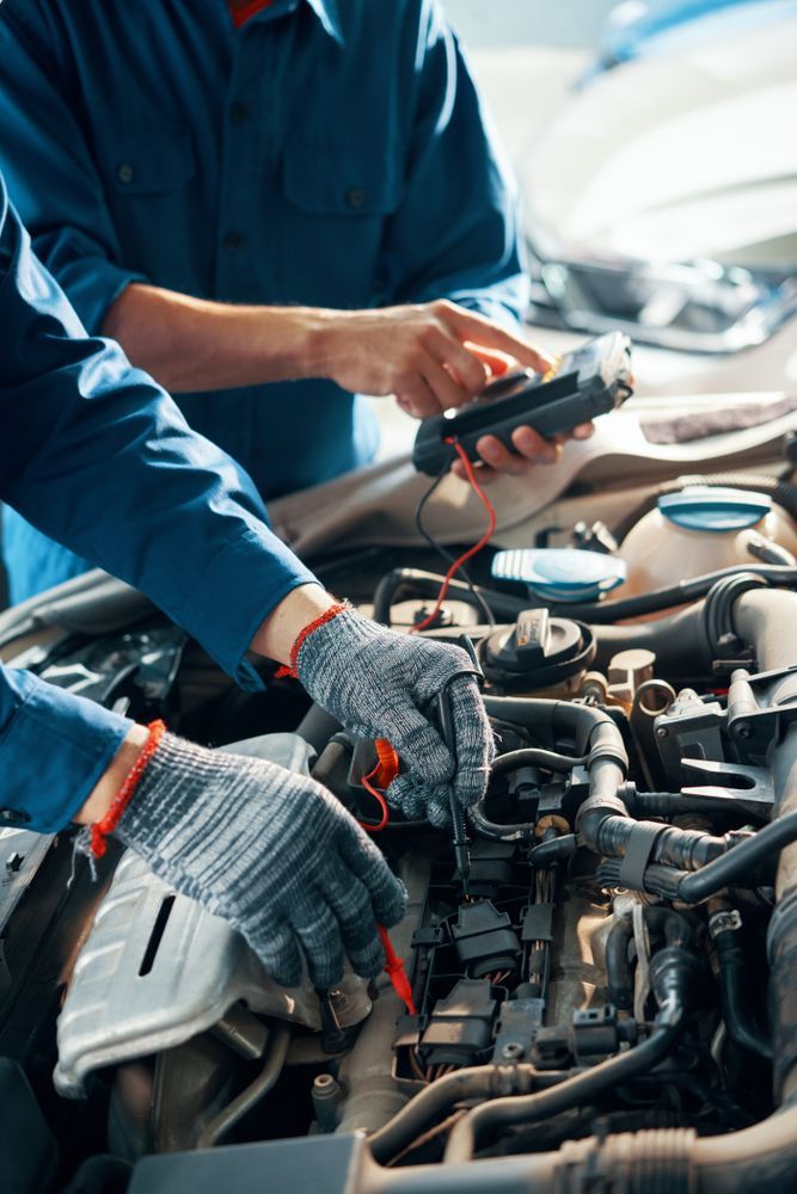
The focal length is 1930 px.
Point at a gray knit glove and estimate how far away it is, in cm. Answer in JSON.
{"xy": [264, 859], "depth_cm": 116.9}
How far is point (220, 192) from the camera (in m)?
1.845
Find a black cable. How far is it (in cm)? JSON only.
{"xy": [442, 548], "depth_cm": 166.5}
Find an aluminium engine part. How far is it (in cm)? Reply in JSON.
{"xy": [173, 966], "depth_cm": 117.5}
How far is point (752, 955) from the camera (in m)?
1.147
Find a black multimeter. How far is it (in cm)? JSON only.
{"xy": [532, 401], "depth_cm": 159.5}
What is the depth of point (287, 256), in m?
1.900
